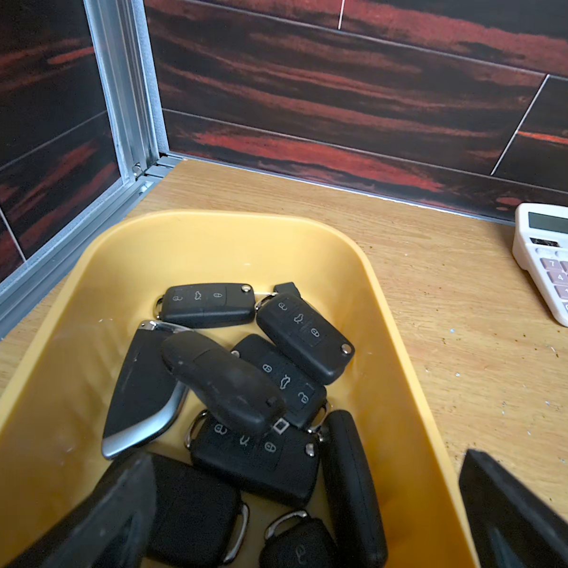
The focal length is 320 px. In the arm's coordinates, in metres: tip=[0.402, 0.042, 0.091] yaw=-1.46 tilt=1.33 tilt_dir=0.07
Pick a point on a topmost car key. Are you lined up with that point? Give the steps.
Topmost car key: at (222, 384)
Spot straight below the gripper: (279, 536)
Gap right in the image ≈ -0.034 m
Gap up in the image ≈ 0.053 m
Image right, in the arm's axes = (cos(yaw), sin(yaw)) = (cos(-1.46), sin(-1.46)) = (0.111, -0.994)
Image up, in the arm's axes = (-sin(yaw), cos(yaw)) = (0.994, 0.111)
Move = gap right × image right + gap up × image up = -0.034 × (0.111, -0.994) + 0.053 × (0.994, 0.111) = (0.049, 0.040) m
Goal = tip + move = (0.402, 0.042) + (0.049, 0.040) = (0.451, 0.082) m
Length of the move = √(0.049² + 0.040²) = 0.063 m
Lined up (within 0.02 m)? 0.063 ≥ 0.02, so no
